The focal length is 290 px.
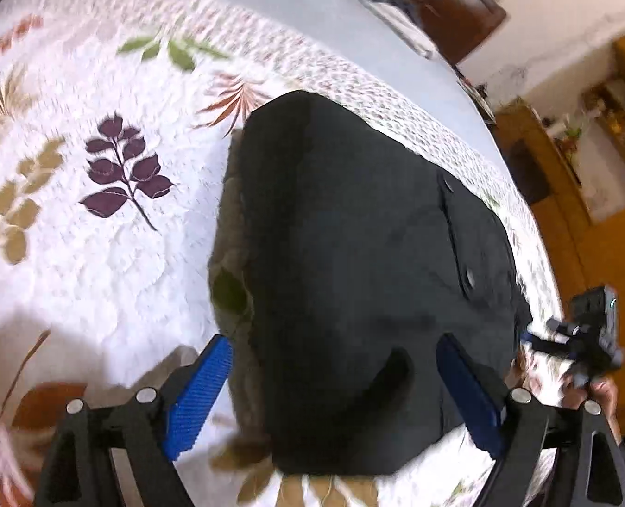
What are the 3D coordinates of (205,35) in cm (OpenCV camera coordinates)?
(-13.4, -26.2, 25.2)

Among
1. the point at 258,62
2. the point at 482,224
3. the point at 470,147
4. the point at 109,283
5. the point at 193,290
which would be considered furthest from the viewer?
the point at 470,147

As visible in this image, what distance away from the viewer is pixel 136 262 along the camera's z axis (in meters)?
0.133

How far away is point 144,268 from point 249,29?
14.60 inches

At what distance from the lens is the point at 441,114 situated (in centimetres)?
60.0

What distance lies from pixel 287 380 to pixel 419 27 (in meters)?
1.334

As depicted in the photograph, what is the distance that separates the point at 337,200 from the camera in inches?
5.57

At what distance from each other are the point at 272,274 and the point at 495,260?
0.222 metres

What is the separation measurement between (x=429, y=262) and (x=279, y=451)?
13.7cm

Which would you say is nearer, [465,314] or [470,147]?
[465,314]

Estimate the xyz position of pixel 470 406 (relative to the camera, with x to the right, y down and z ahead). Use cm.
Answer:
(5.3, 5.2, 7.6)

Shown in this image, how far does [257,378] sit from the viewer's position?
143mm

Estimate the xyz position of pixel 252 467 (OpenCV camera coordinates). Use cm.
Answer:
(-3.4, 11.1, 11.6)

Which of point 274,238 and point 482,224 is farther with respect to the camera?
point 482,224

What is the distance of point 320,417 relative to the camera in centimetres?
10.9

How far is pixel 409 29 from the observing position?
0.801 m

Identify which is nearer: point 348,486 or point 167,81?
point 348,486

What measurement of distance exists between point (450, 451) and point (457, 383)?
17.7cm

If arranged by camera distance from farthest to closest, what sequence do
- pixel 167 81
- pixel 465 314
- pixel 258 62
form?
pixel 258 62, pixel 167 81, pixel 465 314

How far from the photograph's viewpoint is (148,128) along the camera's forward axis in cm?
17.3

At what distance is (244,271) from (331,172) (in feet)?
0.256

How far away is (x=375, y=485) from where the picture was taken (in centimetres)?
14.3

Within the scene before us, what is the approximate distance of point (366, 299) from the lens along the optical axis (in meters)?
0.127
